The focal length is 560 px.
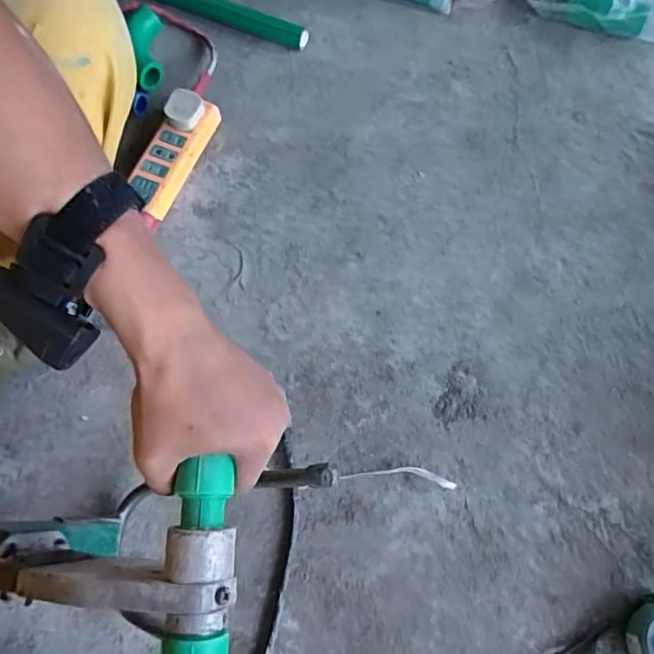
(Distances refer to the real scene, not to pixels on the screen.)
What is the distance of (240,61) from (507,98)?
33.3 cm

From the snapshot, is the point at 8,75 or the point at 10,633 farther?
the point at 10,633

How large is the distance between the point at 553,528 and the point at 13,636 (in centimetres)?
51.4

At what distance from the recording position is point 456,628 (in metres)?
0.491

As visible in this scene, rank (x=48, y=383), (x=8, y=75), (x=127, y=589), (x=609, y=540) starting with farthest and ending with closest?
(x=48, y=383), (x=609, y=540), (x=127, y=589), (x=8, y=75)

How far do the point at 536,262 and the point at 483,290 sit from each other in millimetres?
68

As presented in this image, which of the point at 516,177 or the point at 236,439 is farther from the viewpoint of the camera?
the point at 516,177

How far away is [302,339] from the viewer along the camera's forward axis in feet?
1.942

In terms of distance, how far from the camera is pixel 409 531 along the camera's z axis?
1.714 ft

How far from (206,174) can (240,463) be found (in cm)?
43.9

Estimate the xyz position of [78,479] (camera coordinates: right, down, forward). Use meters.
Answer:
(-0.247, 0.152, 0.554)

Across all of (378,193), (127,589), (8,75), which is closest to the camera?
(8,75)

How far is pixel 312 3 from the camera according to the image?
73.2 cm

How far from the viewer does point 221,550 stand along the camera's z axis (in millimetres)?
313

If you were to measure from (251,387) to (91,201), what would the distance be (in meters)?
0.133

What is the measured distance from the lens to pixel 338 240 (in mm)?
626

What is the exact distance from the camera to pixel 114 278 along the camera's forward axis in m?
0.294

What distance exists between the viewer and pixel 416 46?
0.709 m

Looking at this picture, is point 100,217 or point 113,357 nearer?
point 100,217

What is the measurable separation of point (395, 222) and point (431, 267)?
0.235 ft

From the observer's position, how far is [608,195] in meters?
0.631

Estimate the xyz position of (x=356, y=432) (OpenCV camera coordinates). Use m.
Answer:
(0.030, 0.107, 0.557)

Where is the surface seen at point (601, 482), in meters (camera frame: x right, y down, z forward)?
(0.266, 0.151, 0.524)
